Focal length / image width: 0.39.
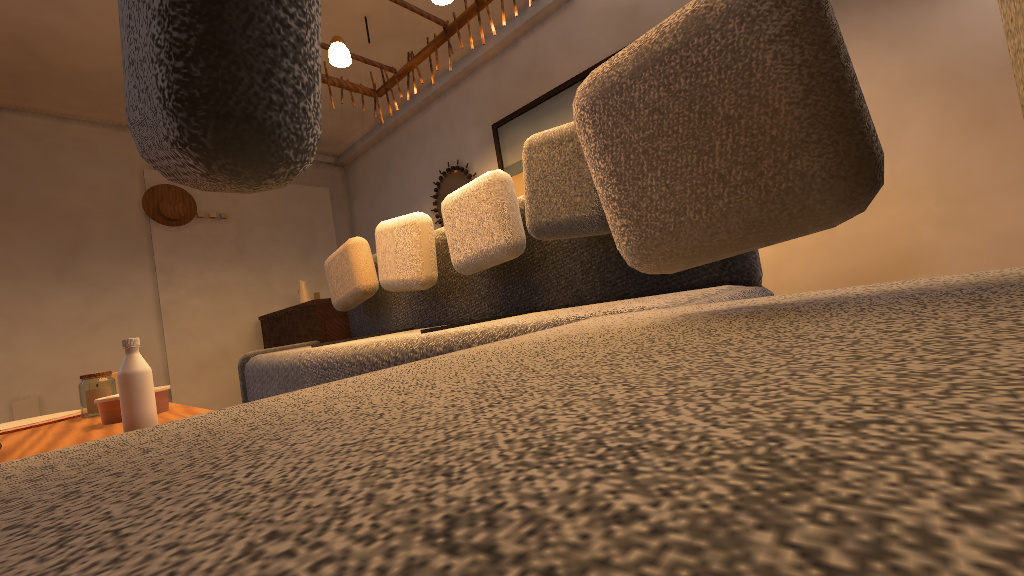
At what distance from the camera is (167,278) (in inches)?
141.91

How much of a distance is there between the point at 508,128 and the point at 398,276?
62.07 inches

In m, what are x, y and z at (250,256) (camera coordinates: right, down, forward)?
(-2.547, -0.307, 4.096)

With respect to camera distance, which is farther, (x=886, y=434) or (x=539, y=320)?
(x=539, y=320)

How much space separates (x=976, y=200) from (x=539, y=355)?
220.7 centimetres

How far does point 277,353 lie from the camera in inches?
99.22

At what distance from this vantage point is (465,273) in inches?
83.02

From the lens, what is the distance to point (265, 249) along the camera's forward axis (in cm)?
420.4

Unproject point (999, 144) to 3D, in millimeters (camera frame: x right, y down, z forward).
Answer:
(1865, -549, 1608)

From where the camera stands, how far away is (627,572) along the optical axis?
86 mm

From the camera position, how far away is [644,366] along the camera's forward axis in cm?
29.9

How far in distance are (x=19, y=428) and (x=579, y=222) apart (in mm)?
1911

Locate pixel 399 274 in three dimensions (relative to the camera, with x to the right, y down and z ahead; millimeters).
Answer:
(-622, -75, 2324)

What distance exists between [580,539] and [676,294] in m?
1.37

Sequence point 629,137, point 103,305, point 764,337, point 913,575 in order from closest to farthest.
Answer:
1. point 913,575
2. point 764,337
3. point 629,137
4. point 103,305

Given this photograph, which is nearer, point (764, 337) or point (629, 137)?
point (764, 337)

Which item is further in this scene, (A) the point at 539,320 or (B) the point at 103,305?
(B) the point at 103,305

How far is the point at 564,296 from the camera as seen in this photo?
1.93 meters

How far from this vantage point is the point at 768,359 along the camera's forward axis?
0.26 m

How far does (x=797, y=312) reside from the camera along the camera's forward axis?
1.526ft

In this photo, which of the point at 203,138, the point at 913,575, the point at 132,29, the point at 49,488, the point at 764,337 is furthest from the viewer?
the point at 132,29

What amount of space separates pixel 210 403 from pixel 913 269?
4.88 meters

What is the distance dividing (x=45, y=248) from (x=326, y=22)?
8.876 feet
